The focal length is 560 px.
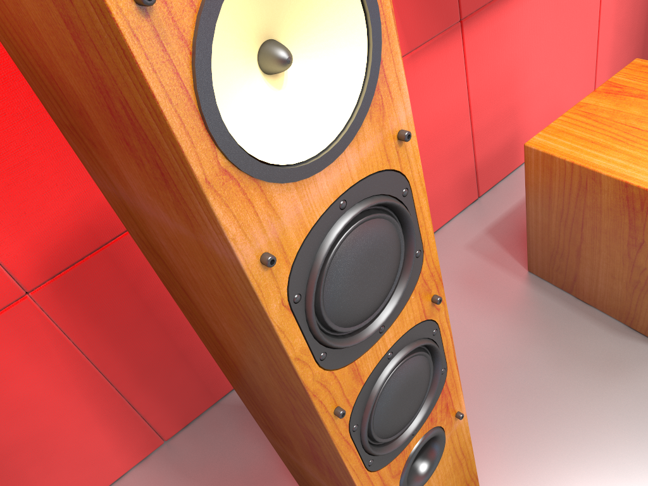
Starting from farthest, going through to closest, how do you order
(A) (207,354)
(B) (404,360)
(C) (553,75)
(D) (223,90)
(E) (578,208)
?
(C) (553,75)
(A) (207,354)
(E) (578,208)
(B) (404,360)
(D) (223,90)

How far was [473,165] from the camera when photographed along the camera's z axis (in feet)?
4.76

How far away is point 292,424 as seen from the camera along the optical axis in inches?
25.6

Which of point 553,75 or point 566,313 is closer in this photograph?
point 566,313

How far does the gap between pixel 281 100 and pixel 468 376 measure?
906 millimetres

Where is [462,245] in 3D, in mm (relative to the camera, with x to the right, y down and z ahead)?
(352, 6, 1423)

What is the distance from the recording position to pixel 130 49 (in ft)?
0.95

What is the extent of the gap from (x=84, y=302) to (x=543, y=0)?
1.21 metres

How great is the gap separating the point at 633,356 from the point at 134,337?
96cm

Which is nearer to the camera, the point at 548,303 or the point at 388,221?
the point at 388,221

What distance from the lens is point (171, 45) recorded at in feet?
1.00

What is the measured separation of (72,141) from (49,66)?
0.10m

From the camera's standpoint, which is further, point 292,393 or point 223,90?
point 292,393

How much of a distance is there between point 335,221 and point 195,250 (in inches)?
4.5

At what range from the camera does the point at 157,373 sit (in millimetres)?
1131

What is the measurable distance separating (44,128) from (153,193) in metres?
0.49

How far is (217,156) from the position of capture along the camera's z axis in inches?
13.7

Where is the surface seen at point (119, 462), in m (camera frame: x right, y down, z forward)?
(-0.43, 0.46, 1.17)

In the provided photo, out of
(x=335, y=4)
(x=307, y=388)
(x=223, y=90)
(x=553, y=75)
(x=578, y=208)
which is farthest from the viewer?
(x=553, y=75)

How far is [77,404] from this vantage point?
41.3 inches

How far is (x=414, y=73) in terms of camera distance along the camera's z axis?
119 centimetres

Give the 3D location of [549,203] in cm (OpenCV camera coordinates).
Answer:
(45, -8, 111)

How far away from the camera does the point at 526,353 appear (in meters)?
1.16
